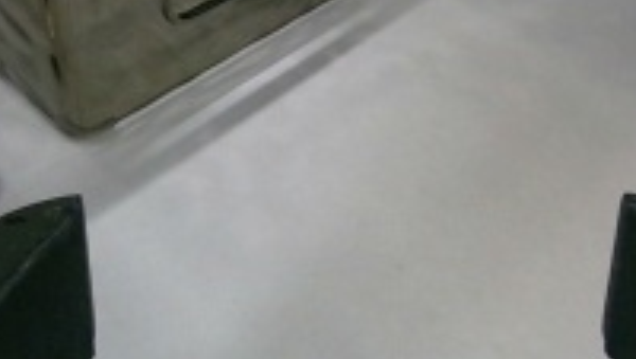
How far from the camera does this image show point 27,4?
0.611 feet

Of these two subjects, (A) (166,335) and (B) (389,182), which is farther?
(B) (389,182)

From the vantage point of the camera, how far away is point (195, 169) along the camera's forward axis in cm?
21.8

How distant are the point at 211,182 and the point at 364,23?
4.18 inches

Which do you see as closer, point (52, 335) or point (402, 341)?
point (52, 335)

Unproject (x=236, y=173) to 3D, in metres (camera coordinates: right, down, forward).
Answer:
(-0.026, -0.002, 0.220)

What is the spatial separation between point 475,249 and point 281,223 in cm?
6.1

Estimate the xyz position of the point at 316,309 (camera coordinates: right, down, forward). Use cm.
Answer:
(-0.1, 3.7, 19.3)

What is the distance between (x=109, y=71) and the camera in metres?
0.203

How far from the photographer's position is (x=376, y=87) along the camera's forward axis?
259 millimetres

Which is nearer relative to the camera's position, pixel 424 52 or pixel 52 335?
pixel 52 335

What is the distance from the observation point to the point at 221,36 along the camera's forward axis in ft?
0.776

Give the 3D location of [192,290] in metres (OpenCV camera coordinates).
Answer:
(-0.035, 0.031, 0.190)

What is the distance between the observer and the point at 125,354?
0.174 metres

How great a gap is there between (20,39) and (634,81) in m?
0.237

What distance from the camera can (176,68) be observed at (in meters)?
0.227

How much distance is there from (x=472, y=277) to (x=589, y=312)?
0.120 ft

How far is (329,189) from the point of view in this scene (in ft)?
0.731

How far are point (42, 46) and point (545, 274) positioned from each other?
0.540ft

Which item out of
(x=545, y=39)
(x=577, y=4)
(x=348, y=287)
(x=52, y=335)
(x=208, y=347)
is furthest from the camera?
(x=577, y=4)

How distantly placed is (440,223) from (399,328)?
4.2 cm

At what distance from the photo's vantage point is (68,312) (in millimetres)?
89

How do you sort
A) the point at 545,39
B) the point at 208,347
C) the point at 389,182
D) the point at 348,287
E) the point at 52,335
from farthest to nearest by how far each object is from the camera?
the point at 545,39 > the point at 389,182 > the point at 348,287 > the point at 208,347 > the point at 52,335
